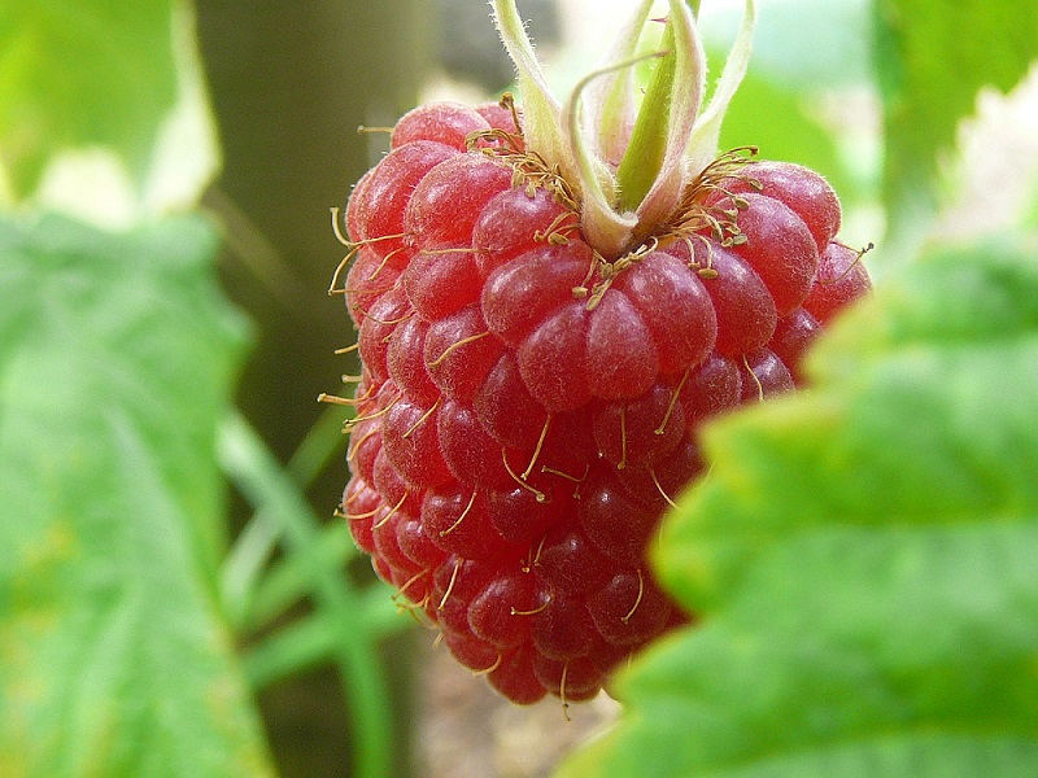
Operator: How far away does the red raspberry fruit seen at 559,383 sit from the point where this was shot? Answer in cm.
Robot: Roughly 6.6 cm
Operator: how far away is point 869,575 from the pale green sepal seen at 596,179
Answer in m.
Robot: Roughly 0.024 m
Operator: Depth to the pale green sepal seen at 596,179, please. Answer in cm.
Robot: Roughly 6.7 cm
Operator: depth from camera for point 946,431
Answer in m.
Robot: Roughly 0.049 m
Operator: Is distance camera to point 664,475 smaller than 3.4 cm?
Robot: No
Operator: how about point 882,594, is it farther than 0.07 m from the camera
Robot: No
